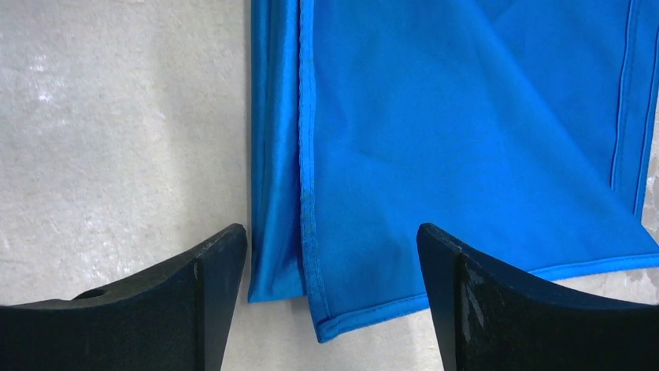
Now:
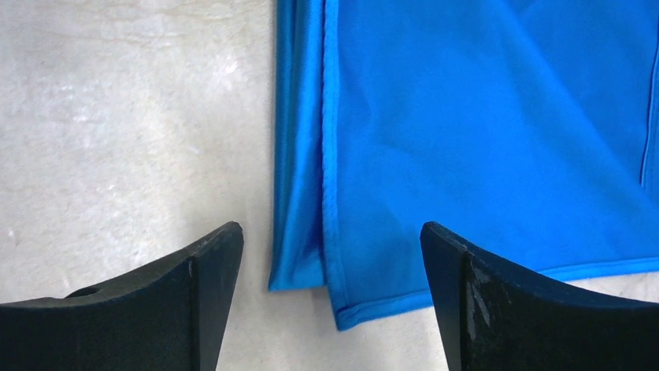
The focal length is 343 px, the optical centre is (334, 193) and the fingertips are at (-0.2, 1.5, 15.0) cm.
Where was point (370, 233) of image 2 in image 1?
[349, 243]
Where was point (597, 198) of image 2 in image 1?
[568, 200]
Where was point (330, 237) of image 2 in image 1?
[309, 249]
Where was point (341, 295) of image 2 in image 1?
[321, 307]
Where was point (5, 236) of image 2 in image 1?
out of view
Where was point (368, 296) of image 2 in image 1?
[349, 306]
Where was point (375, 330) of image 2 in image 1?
[355, 340]
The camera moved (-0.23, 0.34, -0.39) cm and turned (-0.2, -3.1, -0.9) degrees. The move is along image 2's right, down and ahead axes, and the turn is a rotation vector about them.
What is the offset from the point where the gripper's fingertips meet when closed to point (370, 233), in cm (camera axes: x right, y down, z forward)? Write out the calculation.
Match in image 1: (349, 243)
Lens distortion: small
With the camera's turn undone = (349, 243) rotated by (0.2, 3.1, 0.9) degrees = (367, 242)
Disparity in y = 242 - 233 = 9 px, too small to triangulate
Depth ≈ 16.3 cm
Right of the camera = (x - centre x) * depth / focal length = (370 - 334) * 16.3 / 343 = 1.7 cm
Down from the camera = (y - centre y) * depth / focal length = (233 - 193) * 16.3 / 343 = 1.9 cm
From the fingertips = (right, down, depth) - fingertips = (1.7, 1.9, 16.3) - (-0.2, 1.5, 15.0) = (1.9, 0.4, 1.3) cm
Between the fingers? maybe
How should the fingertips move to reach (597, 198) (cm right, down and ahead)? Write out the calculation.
Match in image 1: (568, 200)
Lens distortion: small
With the camera's turn undone = (568, 200) rotated by (0.2, 3.1, 0.9) degrees = (596, 203)
Disparity in y = 203 - 198 = 5 px, too small to triangulate
Depth ≈ 19.9 cm
Right of the camera ≈ 15.5 cm
Down from the camera ≈ 0.3 cm
From the fingertips = (right, down, depth) - fingertips = (15.5, 0.3, 19.9) - (-0.2, 1.5, 15.0) = (15.7, -1.2, 4.9) cm
Between the fingers? no
